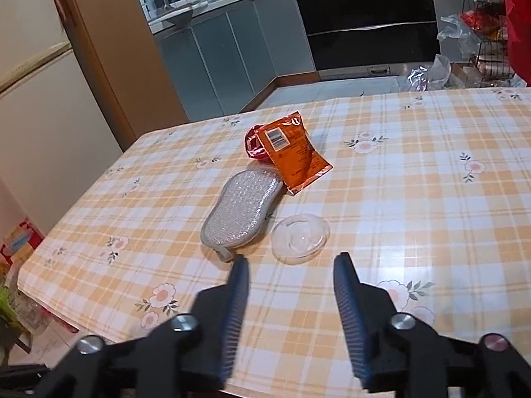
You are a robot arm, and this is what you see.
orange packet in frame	yes
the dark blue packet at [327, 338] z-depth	can't see any dark blue packet
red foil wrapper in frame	yes
